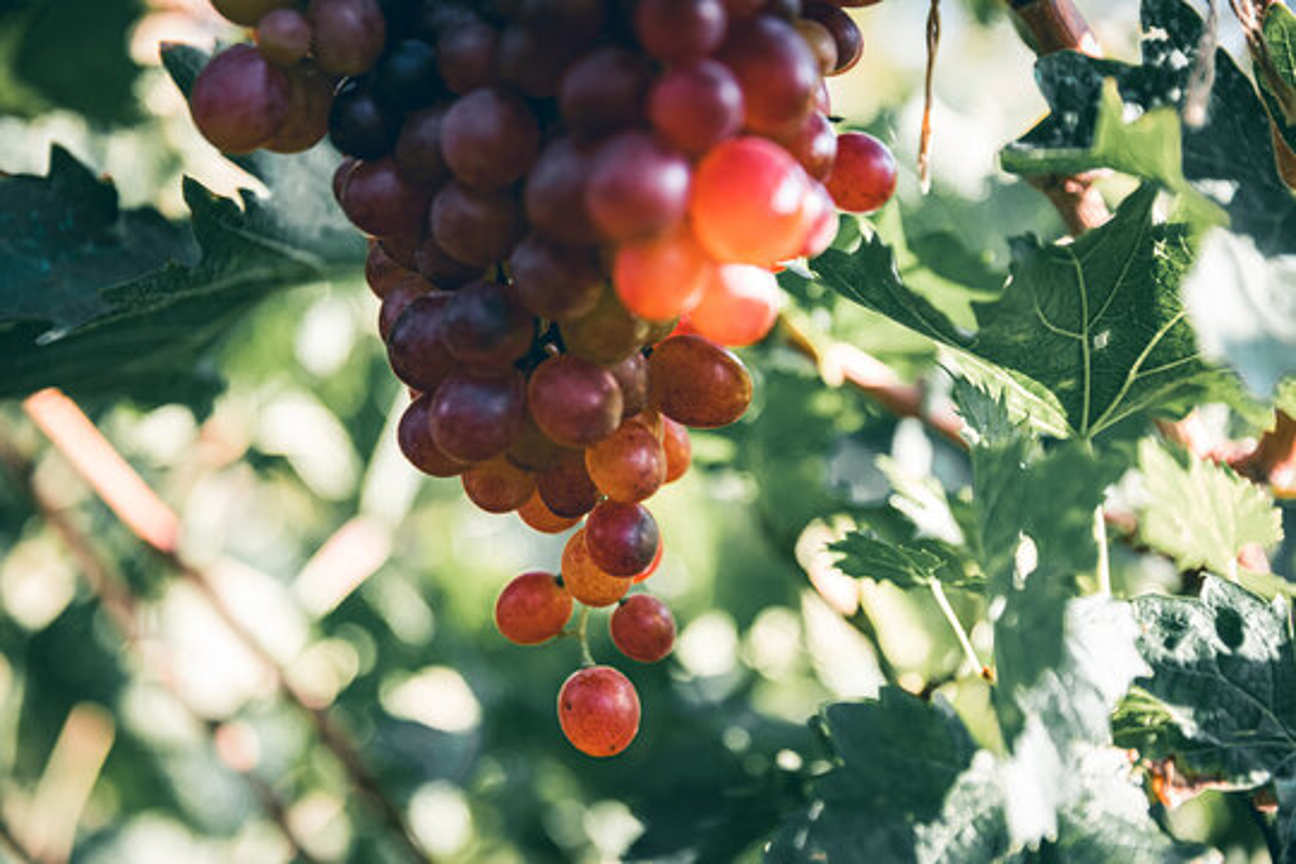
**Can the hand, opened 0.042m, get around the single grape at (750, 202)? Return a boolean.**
True

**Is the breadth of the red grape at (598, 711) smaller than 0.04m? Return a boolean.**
True

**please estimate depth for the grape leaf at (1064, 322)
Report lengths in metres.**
About 0.346m.

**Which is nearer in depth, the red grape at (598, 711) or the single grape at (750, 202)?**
The single grape.

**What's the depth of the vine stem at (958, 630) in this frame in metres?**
About 0.349m.

